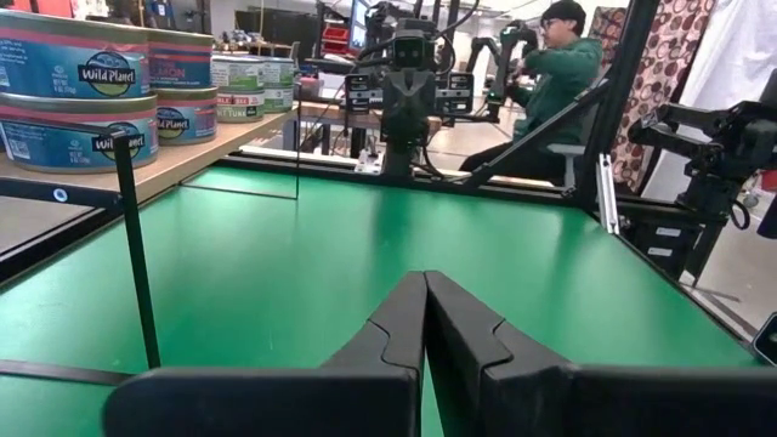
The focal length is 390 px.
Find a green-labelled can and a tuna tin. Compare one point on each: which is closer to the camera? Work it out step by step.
Green-labelled can: pixel (236, 71), depth ≈ 40.9 cm
Tuna tin: pixel (68, 58), depth ≈ 21.1 cm
Compare the depths: 21.1 < 40.9
Closer: tuna tin
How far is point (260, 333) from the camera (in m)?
0.338
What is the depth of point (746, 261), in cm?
197.0
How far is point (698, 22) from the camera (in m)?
2.248
